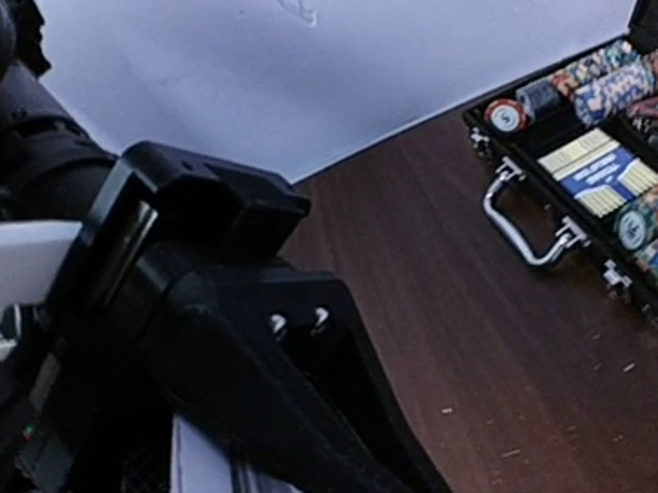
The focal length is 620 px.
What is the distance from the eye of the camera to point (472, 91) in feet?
2.31

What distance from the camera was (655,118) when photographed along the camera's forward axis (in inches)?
18.67

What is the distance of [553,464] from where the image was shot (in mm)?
343

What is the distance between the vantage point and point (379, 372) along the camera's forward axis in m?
0.15

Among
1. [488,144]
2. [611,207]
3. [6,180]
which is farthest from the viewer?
[488,144]

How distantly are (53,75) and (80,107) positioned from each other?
0.158 ft

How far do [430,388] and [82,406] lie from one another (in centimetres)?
33.3

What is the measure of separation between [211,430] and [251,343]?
0.066 ft

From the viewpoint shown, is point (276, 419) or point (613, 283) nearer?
point (276, 419)

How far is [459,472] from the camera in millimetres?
368

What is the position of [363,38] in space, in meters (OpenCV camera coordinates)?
(0.034, -0.224, 0.640)

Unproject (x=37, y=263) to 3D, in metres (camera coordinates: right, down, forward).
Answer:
(-0.060, 0.003, 0.117)

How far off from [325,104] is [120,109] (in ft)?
0.74

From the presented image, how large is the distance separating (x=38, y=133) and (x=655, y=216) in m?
0.39

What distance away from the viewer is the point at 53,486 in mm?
122

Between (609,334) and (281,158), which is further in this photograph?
(281,158)

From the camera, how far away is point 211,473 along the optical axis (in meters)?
0.10

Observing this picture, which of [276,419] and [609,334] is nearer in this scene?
[276,419]

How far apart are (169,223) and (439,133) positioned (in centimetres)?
53.1

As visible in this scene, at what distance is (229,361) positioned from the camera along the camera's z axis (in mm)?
109

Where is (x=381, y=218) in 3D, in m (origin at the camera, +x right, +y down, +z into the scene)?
(0.048, -0.026, 0.564)

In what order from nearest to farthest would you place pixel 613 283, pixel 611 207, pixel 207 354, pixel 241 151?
pixel 207 354 → pixel 613 283 → pixel 611 207 → pixel 241 151

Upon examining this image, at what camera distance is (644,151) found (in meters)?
0.46
